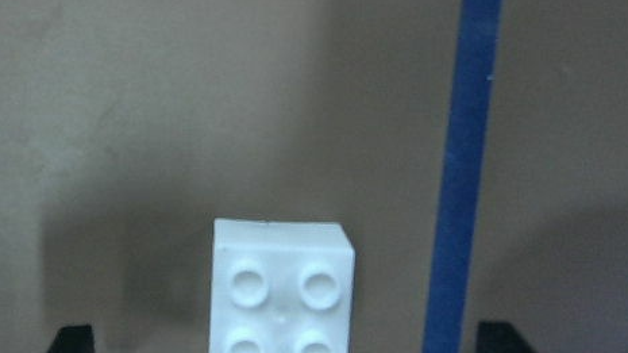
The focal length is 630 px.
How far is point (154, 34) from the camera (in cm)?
15.7
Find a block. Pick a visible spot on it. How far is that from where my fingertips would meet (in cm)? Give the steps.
Where the fingertips would meet: at (288, 331), depth ≈ 16.0 cm
Block: at (282, 276), depth ≈ 14.4 cm
Ahead = object depth - fingertip depth = 14.4 - 16.0 = -1.6 cm
Right of the fingertips ≈ -0.2 cm
Down from the fingertips ≈ -1.8 cm
Straight-line distance = sqrt(ahead^2 + right^2 + down^2) = sqrt((-1.6)^2 + (-0.2)^2 + (-1.8)^2) = 2.4 cm
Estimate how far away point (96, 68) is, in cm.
15.7
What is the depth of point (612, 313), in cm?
16.6
